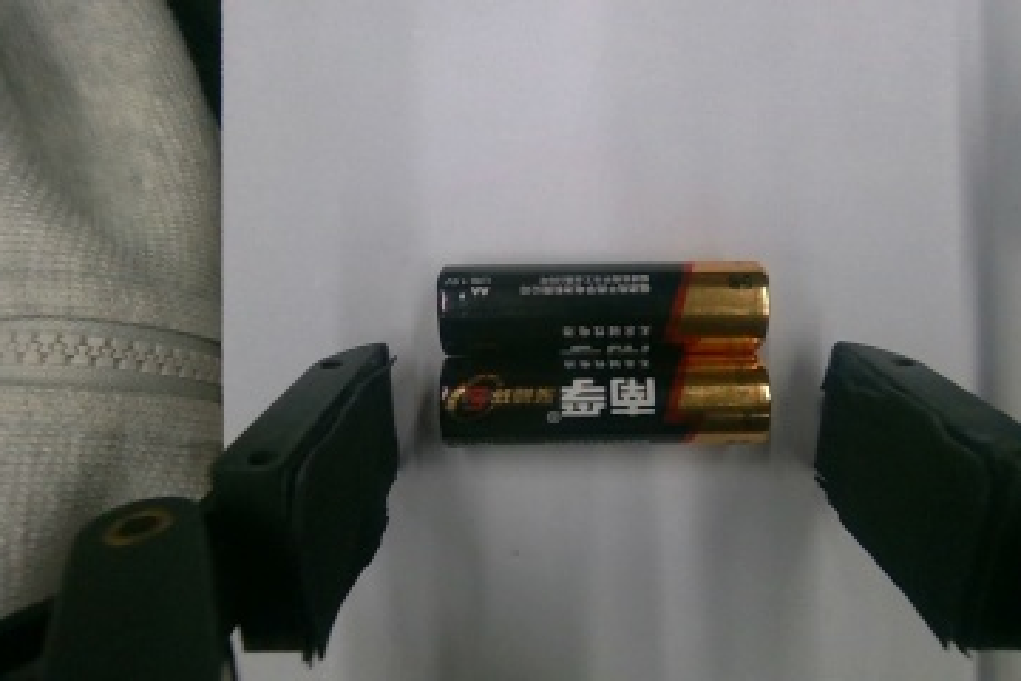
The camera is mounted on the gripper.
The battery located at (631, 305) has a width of 13 mm.
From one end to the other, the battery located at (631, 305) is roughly 49 mm.
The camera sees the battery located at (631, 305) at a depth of 91 mm.
